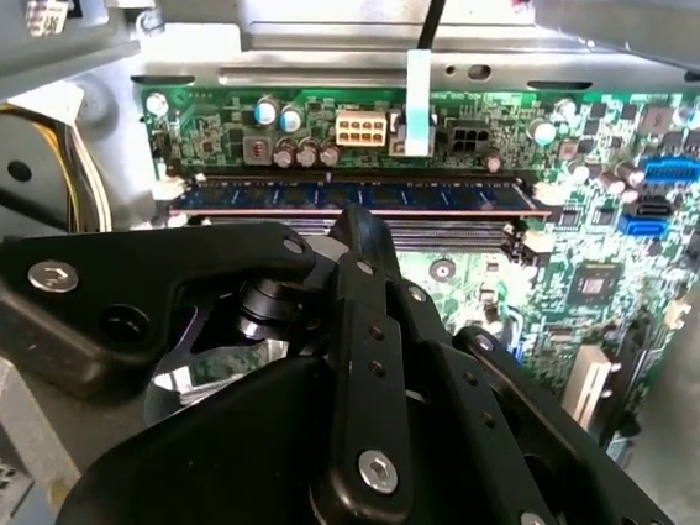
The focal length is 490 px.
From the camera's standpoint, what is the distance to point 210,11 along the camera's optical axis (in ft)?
0.601

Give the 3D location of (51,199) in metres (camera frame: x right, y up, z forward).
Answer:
(-0.136, 0.029, 0.218)

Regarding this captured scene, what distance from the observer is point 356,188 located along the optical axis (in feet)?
0.610

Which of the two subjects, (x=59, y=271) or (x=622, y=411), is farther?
(x=622, y=411)

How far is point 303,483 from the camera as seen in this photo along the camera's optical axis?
65 millimetres

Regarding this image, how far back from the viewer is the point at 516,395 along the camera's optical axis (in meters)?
0.105

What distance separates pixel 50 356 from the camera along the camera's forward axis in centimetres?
6.3

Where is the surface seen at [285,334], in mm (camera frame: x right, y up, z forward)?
(-14, -16, 110)

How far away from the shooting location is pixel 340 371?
7.8cm

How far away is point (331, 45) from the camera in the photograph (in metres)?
0.189

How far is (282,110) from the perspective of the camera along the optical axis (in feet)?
0.613

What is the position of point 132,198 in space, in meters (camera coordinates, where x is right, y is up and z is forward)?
(-0.098, 0.029, 0.217)

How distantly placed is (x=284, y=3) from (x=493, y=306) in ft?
0.533

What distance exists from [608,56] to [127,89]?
0.191 metres

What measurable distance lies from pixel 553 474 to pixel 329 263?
2.59 inches

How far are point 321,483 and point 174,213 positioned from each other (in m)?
0.136

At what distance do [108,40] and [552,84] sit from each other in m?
0.165

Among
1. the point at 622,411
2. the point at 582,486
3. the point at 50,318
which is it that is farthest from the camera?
the point at 622,411

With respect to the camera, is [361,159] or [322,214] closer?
[322,214]

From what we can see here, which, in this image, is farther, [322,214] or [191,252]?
[322,214]

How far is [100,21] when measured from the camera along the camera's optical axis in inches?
6.87

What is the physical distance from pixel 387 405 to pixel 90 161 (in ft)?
0.619

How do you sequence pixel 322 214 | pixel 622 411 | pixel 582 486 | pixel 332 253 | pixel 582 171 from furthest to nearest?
pixel 622 411, pixel 582 171, pixel 322 214, pixel 332 253, pixel 582 486
